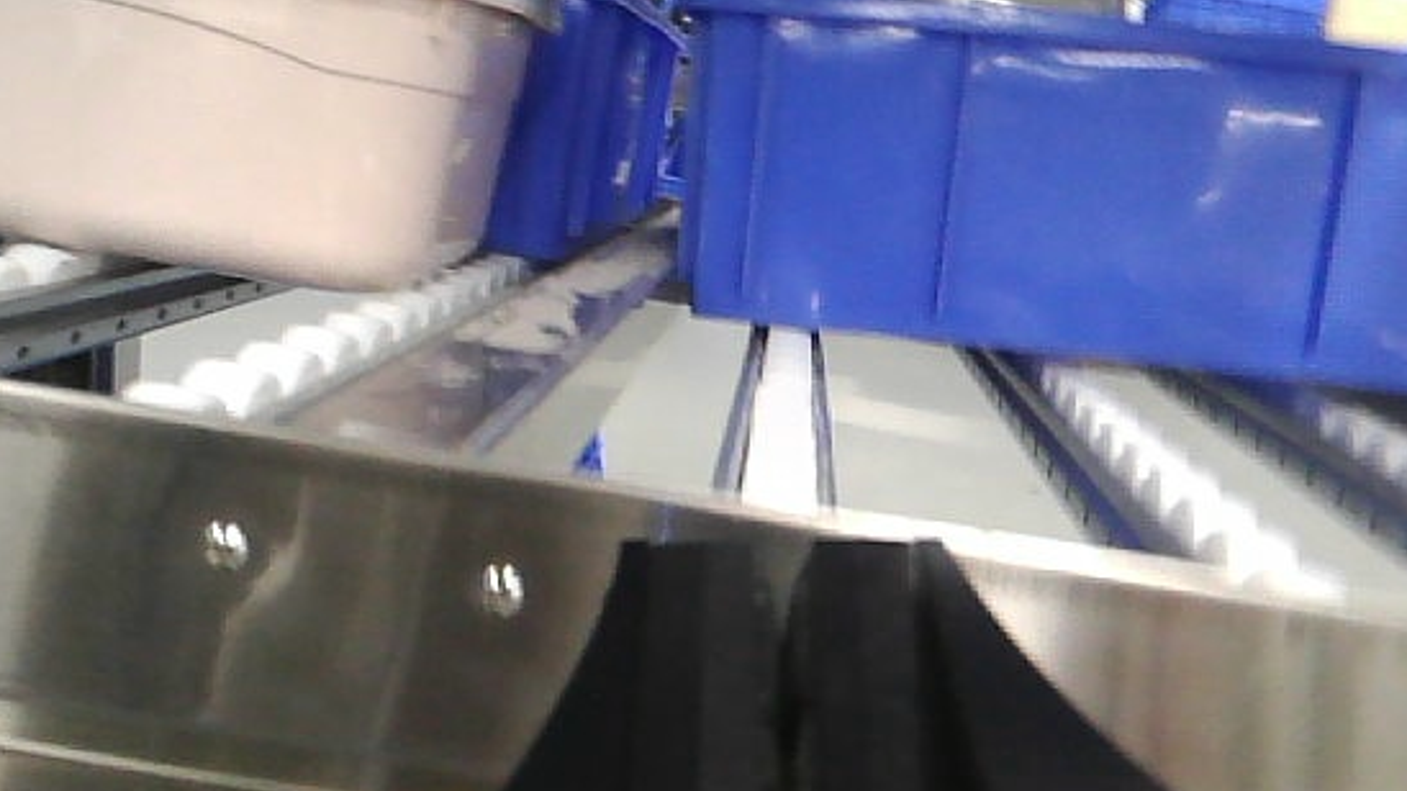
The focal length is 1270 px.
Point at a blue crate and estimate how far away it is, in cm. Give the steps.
Pixel: (1130, 183)
Edge pixels: (1115, 358), (1143, 28)
Size in the image = √((1143 − 1115)² + (358 − 28)²) = 331 px
Real size ≈ 16.1 cm
Distance = focal length × real size / size in the image = 1270 × 16.1 / 331 = 61.8 cm
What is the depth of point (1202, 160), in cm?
61.0
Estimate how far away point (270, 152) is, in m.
0.507
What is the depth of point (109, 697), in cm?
26.1
